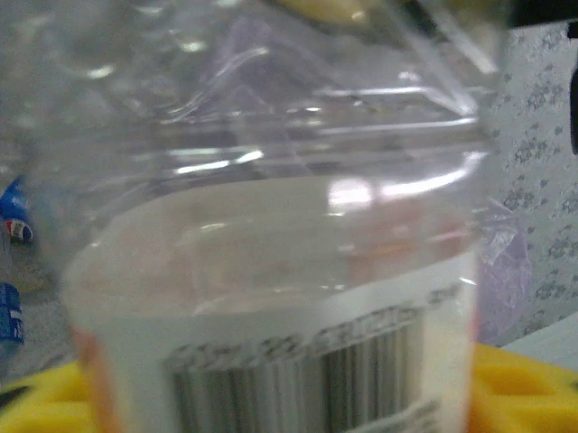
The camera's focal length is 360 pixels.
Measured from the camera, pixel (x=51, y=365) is 29.6 centimeters away.
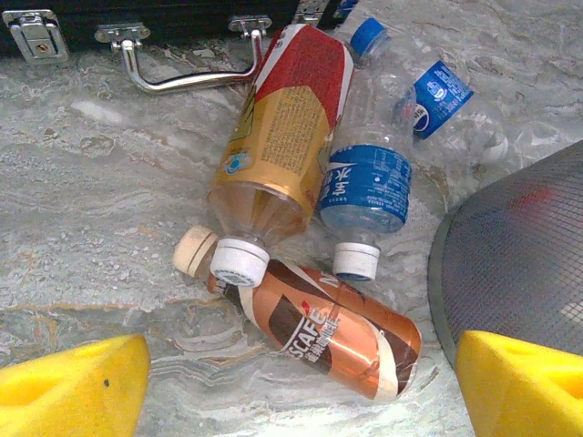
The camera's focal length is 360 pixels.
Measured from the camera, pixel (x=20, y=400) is 7.0 centimeters away.
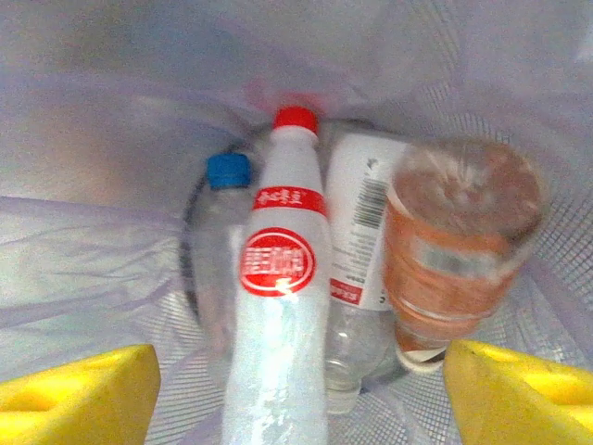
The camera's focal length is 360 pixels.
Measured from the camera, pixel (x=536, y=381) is 7.0 centimeters away.
